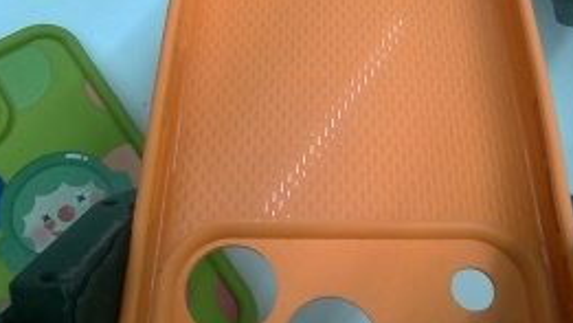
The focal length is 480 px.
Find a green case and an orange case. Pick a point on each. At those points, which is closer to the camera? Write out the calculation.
Green case: at (9, 152), depth ≈ 17.1 cm
Orange case: at (343, 141), depth ≈ 8.7 cm
Depths: 8.7 < 17.1
Closer: orange case
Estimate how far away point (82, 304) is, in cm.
6.0
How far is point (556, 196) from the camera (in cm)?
7.6
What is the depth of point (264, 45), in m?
0.096
